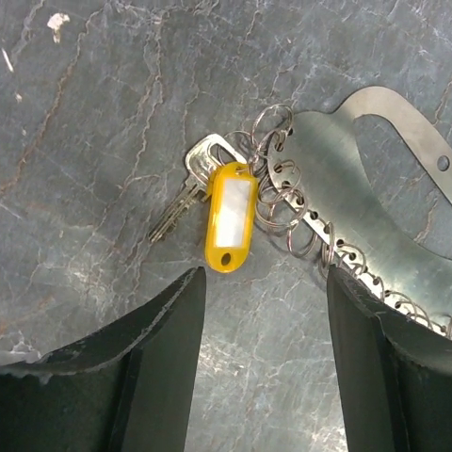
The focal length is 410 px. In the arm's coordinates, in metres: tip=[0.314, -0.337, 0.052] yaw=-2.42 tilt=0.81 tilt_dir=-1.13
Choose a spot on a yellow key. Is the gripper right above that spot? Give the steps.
Yellow key: at (231, 215)
Going straight down, the gripper lands at: (244, 259)
Gap right in the picture ≈ -0.007 m
Gap up in the picture ≈ 0.021 m
Picture right, in the arm's axes = (cos(yaw), sin(yaw)) = (cos(-2.42), sin(-2.42)) = (-0.751, -0.661)
Picture up, in the arm's axes = (-sin(yaw), cos(yaw)) = (0.661, -0.751)
Move = gap right × picture right + gap up × picture up = -0.007 × (-0.751, -0.661) + 0.021 × (0.661, -0.751) = (0.019, -0.011) m
New position = tip + move = (0.314, -0.337) + (0.019, -0.011) = (0.333, -0.348) m
Length of the move = √(0.019² + (-0.011)²) = 0.022 m
Lined up (within 0.02 m)? 0.022 ≥ 0.02, so no
